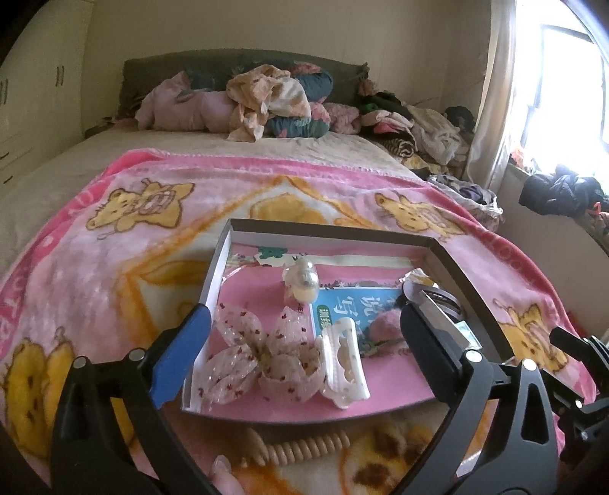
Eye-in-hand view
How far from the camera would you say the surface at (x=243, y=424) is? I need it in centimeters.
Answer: About 10.6 cm.
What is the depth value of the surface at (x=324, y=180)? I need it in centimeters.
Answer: About 53.7 cm.
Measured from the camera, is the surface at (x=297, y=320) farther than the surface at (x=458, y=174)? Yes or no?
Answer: No.
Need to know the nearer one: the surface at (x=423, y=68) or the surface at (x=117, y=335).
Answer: The surface at (x=117, y=335).
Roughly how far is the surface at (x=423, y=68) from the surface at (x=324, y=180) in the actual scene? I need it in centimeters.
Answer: About 222.2 cm.
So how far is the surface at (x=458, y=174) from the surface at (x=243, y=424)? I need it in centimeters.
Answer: About 191.2 cm.
